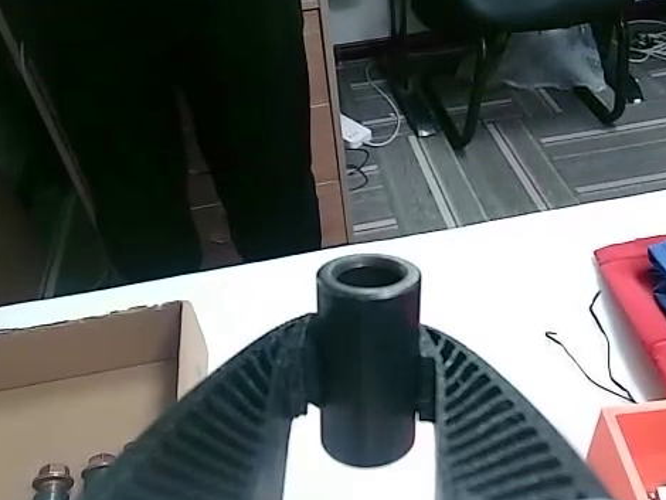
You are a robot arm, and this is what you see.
The physical length of the dark sleeve at [369, 357] comes to roughly 4.7 cm.
The breadth of the dark sleeve at [369, 357] is about 2.1 cm.
The distance from the camera to the orange tray at [617, 458] comes out to 30.1 cm.
The Euclidean distance from the orange tray at [617, 458] to the dark sleeve at [369, 357] measures 21.7 cm.
